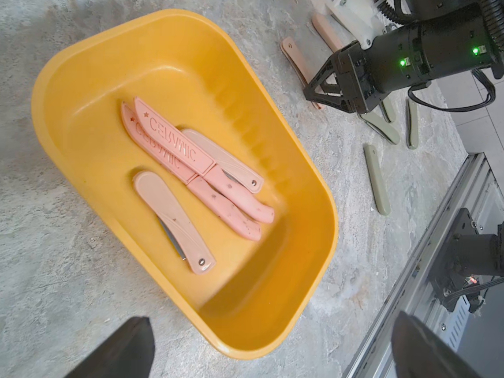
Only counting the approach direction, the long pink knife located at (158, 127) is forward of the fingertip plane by 172 mm.
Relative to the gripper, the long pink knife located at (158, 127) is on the left.
